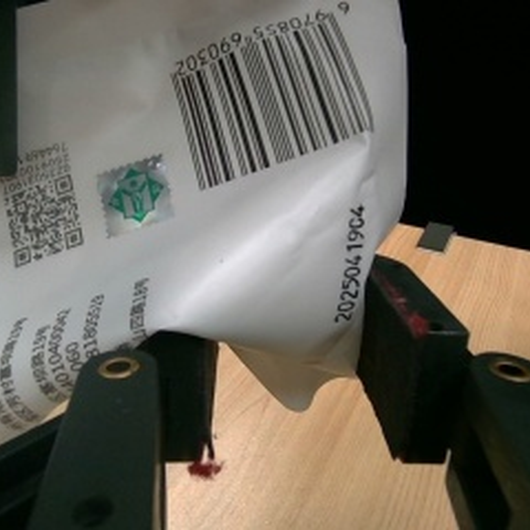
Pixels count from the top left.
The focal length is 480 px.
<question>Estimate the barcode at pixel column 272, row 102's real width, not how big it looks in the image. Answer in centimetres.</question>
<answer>1.9 cm</answer>
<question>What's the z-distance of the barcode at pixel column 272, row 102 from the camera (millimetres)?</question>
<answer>76 mm</answer>
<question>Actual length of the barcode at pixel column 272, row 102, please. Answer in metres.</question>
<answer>0.029 m</answer>
